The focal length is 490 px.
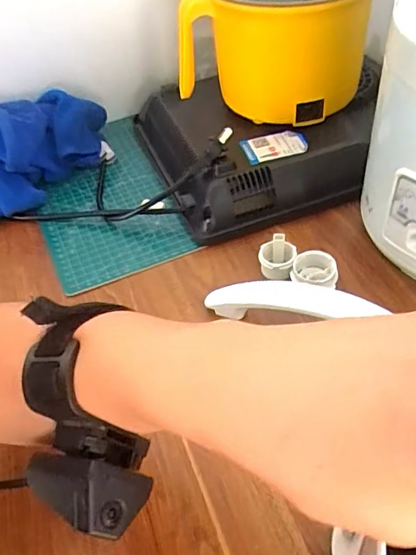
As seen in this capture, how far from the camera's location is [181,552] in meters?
0.303

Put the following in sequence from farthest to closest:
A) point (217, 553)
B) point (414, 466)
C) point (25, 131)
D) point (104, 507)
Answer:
point (25, 131), point (217, 553), point (104, 507), point (414, 466)

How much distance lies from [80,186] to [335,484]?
0.526 m

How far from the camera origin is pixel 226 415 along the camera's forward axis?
0.501ft

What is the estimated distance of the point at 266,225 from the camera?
504mm

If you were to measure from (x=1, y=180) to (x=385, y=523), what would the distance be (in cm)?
52.6

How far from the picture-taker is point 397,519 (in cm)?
14.5

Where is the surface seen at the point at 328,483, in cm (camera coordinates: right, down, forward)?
(3.6, 6.2, 14.3)

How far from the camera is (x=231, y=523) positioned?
1.017ft

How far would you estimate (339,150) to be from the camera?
506mm

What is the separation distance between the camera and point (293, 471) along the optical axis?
146 millimetres

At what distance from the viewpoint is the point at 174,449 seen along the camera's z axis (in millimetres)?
354

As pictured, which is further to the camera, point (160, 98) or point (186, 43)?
point (160, 98)

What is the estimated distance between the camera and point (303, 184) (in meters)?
0.508

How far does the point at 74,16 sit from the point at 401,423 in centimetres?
51.7

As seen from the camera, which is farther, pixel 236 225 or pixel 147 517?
pixel 236 225

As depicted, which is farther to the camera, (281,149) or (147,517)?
(281,149)

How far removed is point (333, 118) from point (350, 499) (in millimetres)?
478

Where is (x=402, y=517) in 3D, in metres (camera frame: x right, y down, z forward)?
(0.060, 0.074, 0.144)

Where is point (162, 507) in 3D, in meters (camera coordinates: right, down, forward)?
(-0.031, 0.156, 0.323)

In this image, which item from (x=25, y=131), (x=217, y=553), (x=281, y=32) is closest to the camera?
(x=217, y=553)

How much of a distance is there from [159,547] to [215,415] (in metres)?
0.202

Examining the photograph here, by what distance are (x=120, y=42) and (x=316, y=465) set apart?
0.626 meters
